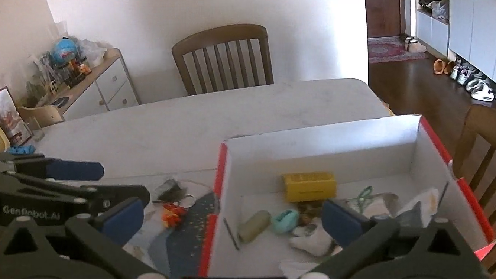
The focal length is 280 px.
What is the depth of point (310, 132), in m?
0.35
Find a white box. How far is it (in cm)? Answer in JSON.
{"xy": [398, 155], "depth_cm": 35.1}
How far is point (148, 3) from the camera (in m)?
1.20
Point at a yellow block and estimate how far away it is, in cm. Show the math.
Pixel: (302, 187)
Edge pixels: (309, 172), (311, 200)
Size in the image = √((311 − 309)² + (200 − 172)²) = 28 px
Physical size ≈ 3.8 cm
Distance = focal length × physical size ÷ size in the image = 280 × 3.8 ÷ 28 = 38.0 cm
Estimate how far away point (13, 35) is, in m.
0.94
